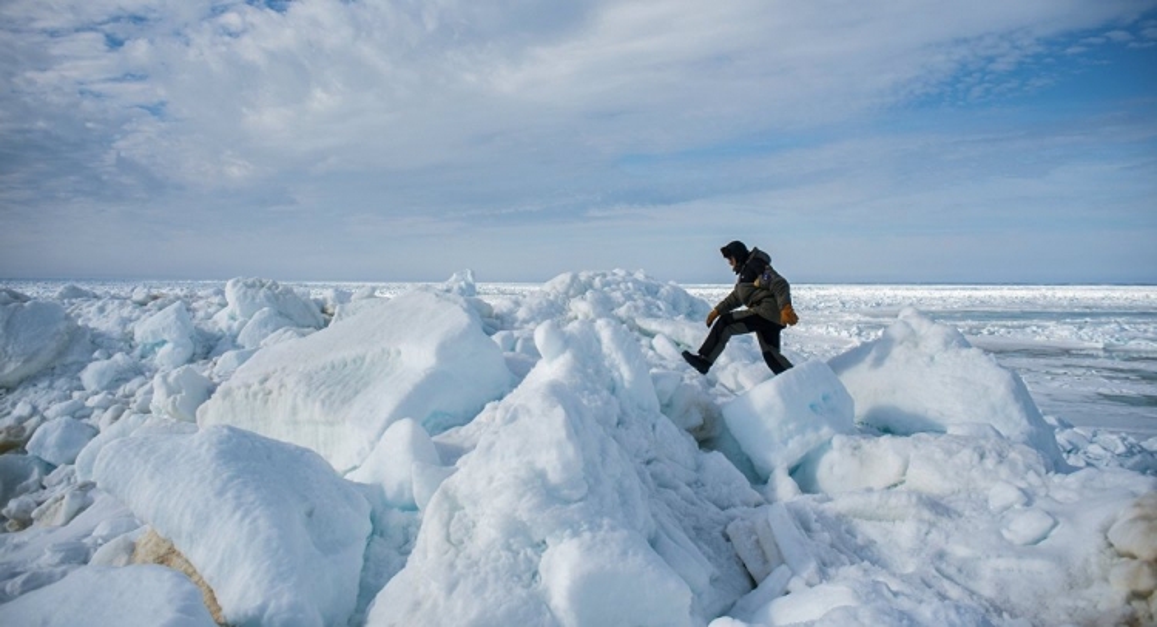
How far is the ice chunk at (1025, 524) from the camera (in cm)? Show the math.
Edges: (1001, 524), (1056, 524)
Physical size ≈ 24.3 cm
Size in the image = 1056 - 1001 = 55 px
Focal length ≈ 660 px
Depth = focal length · physical size / size in the image = 660 · 24.3 / 55 = 291.6 cm
